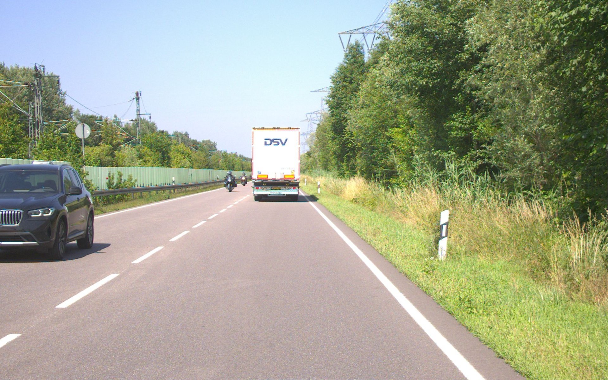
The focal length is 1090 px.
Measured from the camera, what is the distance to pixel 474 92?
34440 millimetres

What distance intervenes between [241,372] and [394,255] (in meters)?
11.5

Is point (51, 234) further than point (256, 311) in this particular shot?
Yes

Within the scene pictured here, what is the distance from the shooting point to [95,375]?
321 inches

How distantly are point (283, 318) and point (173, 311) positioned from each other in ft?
4.30

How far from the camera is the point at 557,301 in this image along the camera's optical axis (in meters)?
12.0

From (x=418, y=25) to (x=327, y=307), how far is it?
24.0 m

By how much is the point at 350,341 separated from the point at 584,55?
9374 millimetres

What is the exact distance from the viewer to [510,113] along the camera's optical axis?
3206cm

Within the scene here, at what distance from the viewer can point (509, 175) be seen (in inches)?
1388

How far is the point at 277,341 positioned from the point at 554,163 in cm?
2030

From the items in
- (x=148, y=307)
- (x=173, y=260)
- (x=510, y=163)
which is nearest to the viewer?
(x=148, y=307)

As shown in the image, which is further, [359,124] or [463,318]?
[359,124]

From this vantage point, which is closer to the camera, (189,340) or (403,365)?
(403,365)

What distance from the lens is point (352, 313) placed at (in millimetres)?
11743

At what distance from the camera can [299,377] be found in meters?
8.15

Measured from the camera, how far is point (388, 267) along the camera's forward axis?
17.4m

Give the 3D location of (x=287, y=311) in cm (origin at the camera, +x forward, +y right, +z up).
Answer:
(1186, -16, -136)

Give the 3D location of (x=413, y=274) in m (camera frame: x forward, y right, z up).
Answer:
(16.09, 1.65, -1.30)

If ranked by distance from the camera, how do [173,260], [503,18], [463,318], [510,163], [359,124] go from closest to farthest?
[463,318], [173,260], [503,18], [510,163], [359,124]

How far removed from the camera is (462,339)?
9973 millimetres

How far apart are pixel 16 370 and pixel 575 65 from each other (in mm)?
12610

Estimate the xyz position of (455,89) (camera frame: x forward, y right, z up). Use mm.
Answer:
(34985, 4947, 3087)
